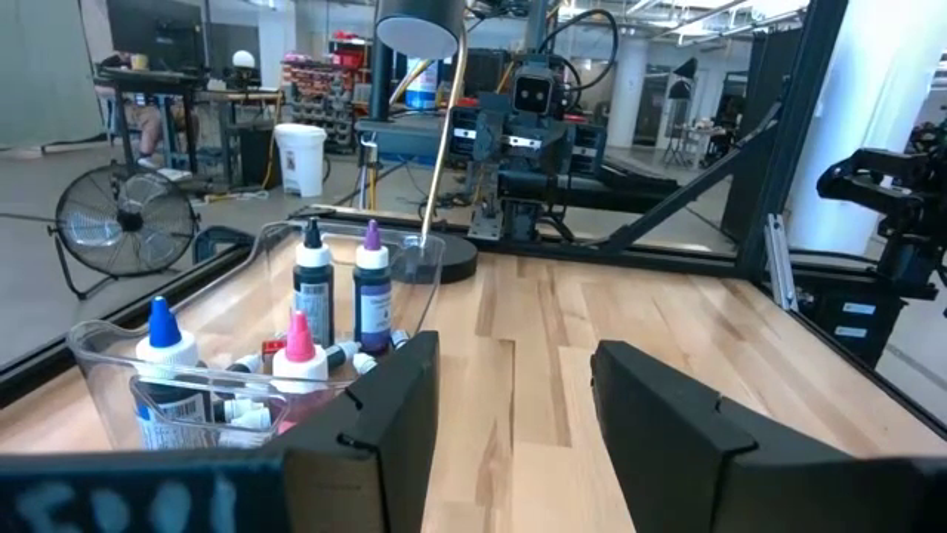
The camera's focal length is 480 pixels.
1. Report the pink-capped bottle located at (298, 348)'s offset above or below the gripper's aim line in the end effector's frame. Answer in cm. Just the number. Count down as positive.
6.6
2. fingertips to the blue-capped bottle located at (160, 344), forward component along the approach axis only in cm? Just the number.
12.6
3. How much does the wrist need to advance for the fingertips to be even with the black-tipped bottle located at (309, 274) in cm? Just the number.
22.0
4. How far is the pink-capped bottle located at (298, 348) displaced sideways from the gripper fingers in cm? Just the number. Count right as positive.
-10.3
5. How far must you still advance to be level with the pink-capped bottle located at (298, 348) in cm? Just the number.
12.1
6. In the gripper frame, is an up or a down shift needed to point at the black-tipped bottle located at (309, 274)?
down
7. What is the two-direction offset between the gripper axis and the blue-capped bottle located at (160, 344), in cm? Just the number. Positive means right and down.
[-17.9, 6.7]
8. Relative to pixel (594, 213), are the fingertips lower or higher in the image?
lower
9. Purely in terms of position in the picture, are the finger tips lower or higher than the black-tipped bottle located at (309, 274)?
lower
